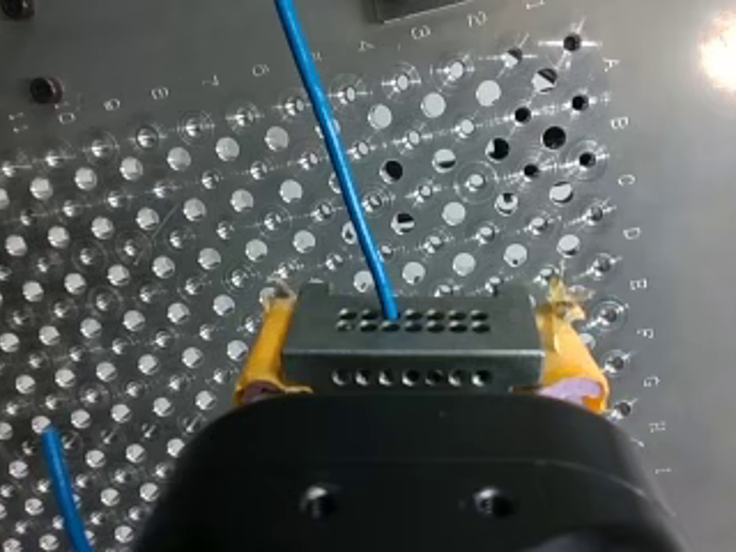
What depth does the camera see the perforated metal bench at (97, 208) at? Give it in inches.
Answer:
11 inches
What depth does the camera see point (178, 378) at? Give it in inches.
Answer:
12 inches
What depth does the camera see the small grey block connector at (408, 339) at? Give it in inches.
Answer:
5 inches
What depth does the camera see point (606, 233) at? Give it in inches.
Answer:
10 inches
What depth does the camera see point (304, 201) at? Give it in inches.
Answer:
11 inches
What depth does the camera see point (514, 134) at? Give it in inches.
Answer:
10 inches
